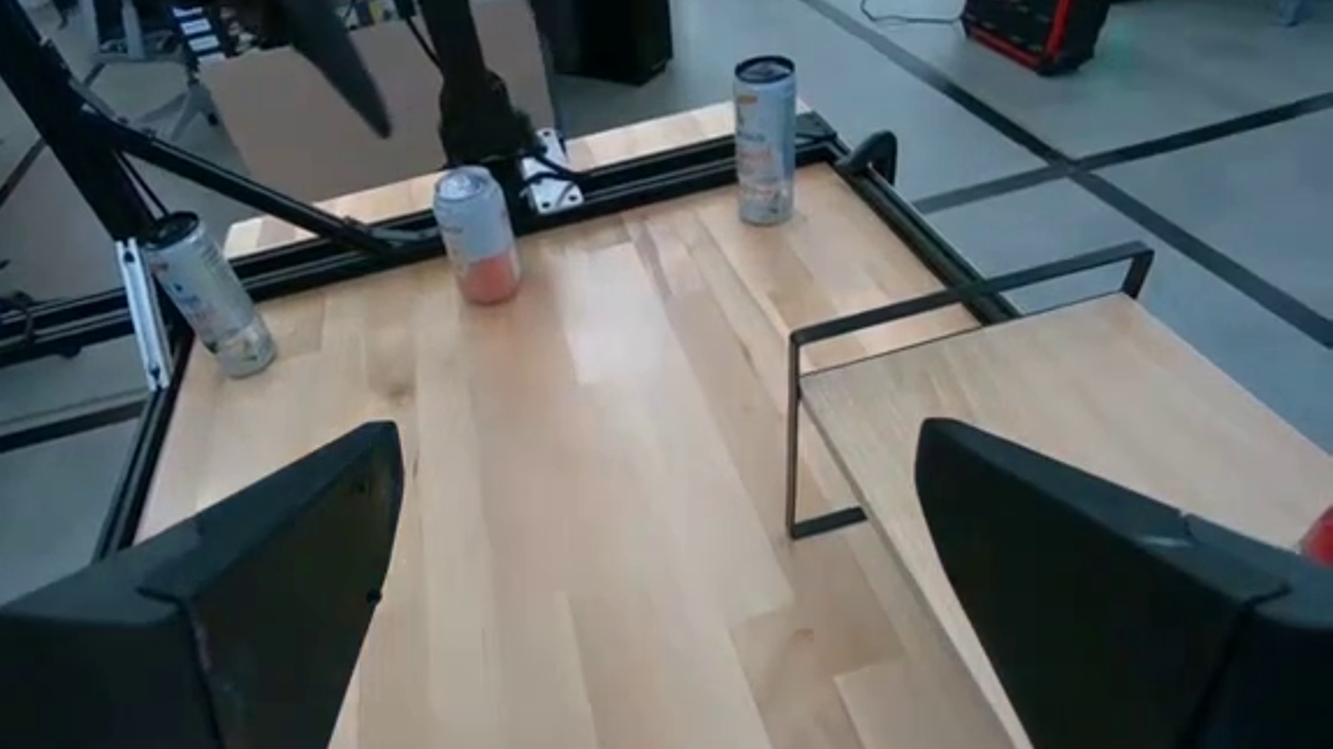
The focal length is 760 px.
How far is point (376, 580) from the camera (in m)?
0.097
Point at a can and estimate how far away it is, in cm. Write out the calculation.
Location: (768, 73)
Opposite edges: (765, 56), (765, 223)
Span in pixels = 223 - 56 = 167 px
Real span: about 16.1 cm
Distance = focal length * real span / span in pixels = 760 * 16.1 / 167 = 73.3 cm
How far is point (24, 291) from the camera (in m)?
2.658
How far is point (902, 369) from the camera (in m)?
0.407
